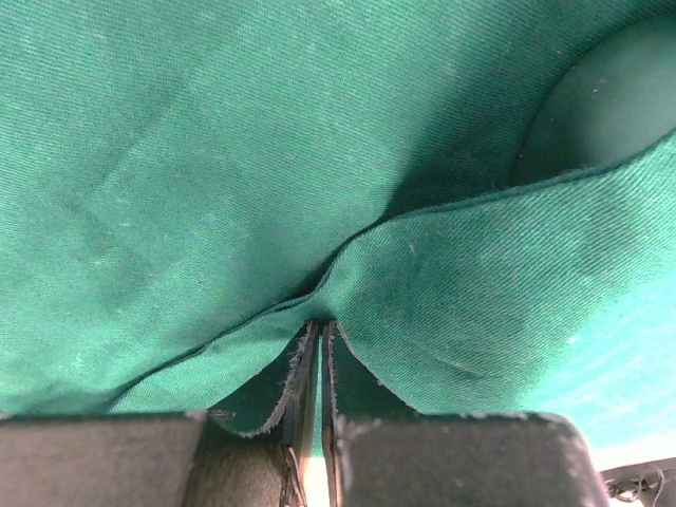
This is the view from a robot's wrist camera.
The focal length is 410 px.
Could you estimate how far the surface at 425,316 is from the camera (inches)?
~4.4 in
Tell me the distance from the camera to the surface at 475,268. Give it in inches.
~3.6 in
Give me the range from the camera to the surface at 337,157. Give it in inches.
~4.0 in
Estimate depth: the surface at 64,271. Give it in inches.
~4.3 in
